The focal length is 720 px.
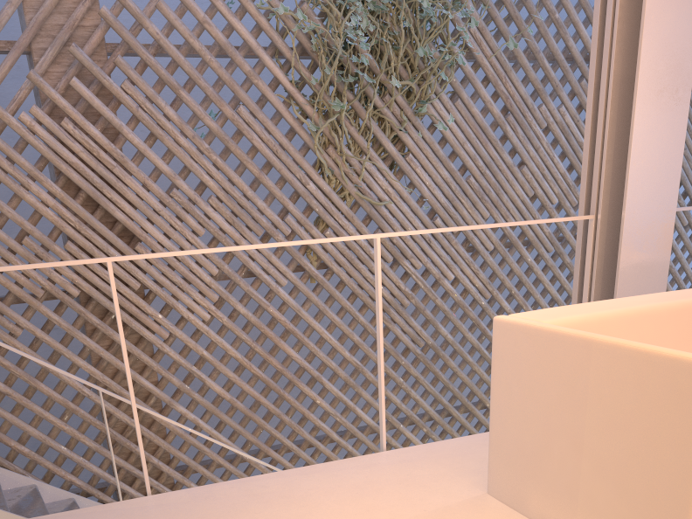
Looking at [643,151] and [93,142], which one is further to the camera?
[93,142]

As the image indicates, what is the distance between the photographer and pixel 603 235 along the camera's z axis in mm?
1862

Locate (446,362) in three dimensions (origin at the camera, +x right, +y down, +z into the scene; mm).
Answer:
(484, 479, 3523)

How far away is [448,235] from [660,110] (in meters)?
1.71

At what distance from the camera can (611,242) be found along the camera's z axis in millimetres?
1873

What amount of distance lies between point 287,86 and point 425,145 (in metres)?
0.66

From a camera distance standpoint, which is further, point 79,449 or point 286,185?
point 286,185

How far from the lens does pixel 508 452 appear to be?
132 centimetres

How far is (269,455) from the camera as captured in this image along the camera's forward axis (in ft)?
10.1

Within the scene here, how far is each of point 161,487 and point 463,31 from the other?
216cm

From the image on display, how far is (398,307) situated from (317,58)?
101cm

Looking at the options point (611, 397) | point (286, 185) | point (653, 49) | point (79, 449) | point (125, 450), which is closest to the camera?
point (611, 397)

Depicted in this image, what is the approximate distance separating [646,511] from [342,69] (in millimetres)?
2537

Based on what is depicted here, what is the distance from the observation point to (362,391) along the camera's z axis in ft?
10.8

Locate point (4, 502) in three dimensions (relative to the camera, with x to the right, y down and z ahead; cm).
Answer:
(-111, 75, 218)

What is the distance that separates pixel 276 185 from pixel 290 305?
460 millimetres

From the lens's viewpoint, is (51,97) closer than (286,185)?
Yes

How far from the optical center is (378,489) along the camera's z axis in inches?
56.6

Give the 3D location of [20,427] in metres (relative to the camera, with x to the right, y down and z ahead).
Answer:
(-1.20, 0.59, 2.59)

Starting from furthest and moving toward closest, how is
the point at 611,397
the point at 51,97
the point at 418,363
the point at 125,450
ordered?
the point at 418,363 → the point at 125,450 → the point at 51,97 → the point at 611,397

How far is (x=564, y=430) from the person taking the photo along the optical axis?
117cm

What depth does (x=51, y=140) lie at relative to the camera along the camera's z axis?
2.66 metres

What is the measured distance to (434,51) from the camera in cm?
320
